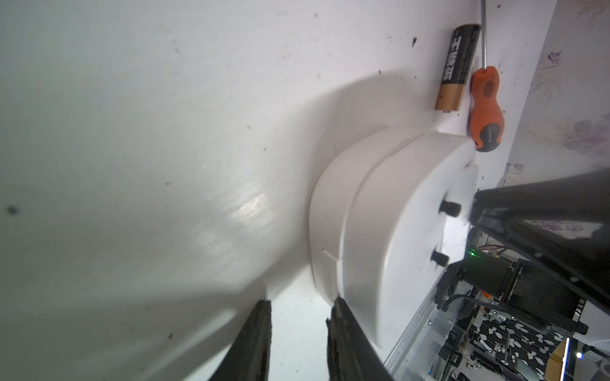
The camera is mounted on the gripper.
[request] whats the distance to the screwdriver from the gripper fingers
[reply] About 9.1 inches
[request] how far forward must the claw go to be level with the black-and-copper battery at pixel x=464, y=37
[reply] About 3.8 inches
[request] Does the black-and-copper battery sit on the left-hand side of the gripper in this picture? Reply YES or NO.
[reply] NO
